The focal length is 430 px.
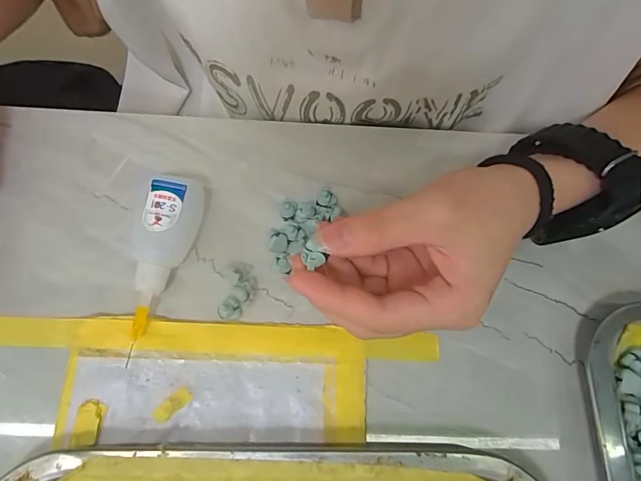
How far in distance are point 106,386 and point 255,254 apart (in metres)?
0.103

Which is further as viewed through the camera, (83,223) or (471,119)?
(471,119)

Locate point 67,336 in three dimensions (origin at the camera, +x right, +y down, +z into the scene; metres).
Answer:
(-0.135, 0.051, 0.230)

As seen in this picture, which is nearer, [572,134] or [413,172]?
[572,134]

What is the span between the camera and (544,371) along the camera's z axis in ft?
0.787

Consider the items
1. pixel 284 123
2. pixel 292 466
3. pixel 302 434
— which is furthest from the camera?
pixel 284 123

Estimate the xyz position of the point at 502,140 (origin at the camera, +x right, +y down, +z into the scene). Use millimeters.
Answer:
(121, -66, 287)

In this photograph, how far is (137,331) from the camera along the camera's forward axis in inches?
8.77

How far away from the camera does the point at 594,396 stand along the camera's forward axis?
0.217 m

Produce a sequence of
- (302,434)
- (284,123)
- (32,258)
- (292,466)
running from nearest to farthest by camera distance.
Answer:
(292,466) < (302,434) < (32,258) < (284,123)

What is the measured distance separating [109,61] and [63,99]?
0.095 meters

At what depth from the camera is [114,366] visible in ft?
0.737

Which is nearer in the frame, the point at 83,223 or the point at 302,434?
the point at 302,434

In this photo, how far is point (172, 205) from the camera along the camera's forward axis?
23.8cm

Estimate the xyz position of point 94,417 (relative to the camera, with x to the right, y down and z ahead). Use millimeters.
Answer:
(-112, 88, 214)

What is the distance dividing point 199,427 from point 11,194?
7.09 inches

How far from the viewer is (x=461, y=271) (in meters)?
0.182

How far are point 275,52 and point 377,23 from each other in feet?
0.207

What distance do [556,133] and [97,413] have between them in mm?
273

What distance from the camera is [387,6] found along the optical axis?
20.5 centimetres

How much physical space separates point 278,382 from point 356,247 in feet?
0.299

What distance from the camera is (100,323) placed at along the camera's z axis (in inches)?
9.06

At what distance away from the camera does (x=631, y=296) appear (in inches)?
9.84
